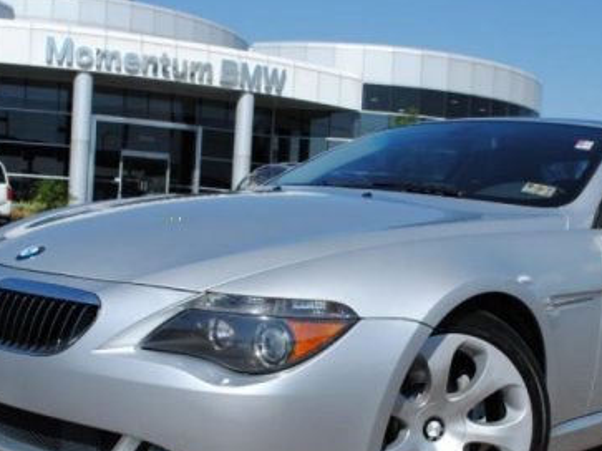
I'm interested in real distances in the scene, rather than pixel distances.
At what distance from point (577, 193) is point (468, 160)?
54cm

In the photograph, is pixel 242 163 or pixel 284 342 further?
pixel 242 163

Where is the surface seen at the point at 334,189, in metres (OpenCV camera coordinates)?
(0.14, -0.15, 3.90)

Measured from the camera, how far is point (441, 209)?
3.36 meters

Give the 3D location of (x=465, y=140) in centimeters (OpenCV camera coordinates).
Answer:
(74, -38, 420)

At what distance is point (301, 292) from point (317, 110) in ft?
111

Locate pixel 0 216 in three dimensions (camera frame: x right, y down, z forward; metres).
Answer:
(-7.10, -0.20, 22.77)

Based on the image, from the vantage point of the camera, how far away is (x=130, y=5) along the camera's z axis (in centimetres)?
3793

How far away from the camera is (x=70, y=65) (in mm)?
30080

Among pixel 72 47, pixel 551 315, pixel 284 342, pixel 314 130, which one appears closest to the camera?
pixel 284 342

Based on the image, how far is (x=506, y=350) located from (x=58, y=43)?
28.9 m

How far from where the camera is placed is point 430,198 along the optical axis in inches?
142

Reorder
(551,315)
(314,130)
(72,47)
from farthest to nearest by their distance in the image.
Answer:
(314,130) > (72,47) > (551,315)

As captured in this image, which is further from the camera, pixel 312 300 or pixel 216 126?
pixel 216 126

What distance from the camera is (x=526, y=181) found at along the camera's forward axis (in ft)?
12.4

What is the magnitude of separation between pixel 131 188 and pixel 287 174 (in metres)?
29.0

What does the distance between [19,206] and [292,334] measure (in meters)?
28.2

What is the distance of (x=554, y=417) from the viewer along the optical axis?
10.8 feet

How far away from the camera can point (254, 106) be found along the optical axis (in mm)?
34830

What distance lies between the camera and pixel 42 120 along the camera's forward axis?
31993 millimetres

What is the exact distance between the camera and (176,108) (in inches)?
1339

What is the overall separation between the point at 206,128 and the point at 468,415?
31.8 m
